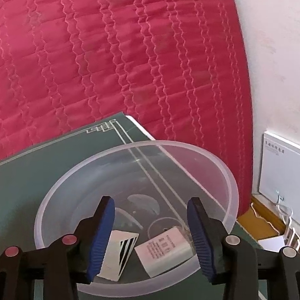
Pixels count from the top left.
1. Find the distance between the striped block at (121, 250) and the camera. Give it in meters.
0.16 meters
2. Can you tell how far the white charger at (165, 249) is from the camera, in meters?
0.15 meters
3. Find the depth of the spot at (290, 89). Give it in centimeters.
54 centimeters
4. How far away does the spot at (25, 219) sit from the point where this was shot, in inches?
10 inches
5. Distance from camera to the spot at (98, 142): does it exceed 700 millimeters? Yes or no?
No
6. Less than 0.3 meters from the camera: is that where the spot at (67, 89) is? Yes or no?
No
